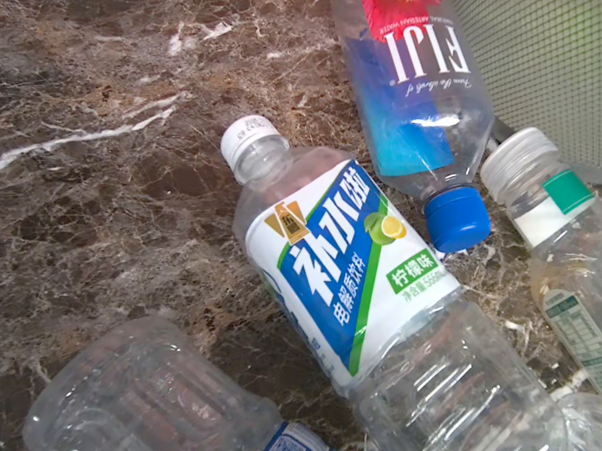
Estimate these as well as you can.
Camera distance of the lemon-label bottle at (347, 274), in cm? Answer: approx. 15.5 cm
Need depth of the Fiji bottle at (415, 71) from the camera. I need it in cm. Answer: approx. 18.8 cm
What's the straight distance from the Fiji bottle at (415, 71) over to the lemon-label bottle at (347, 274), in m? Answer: approx. 0.100 m
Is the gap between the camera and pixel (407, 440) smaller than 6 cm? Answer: no
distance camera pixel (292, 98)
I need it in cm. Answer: approx. 27.0 cm
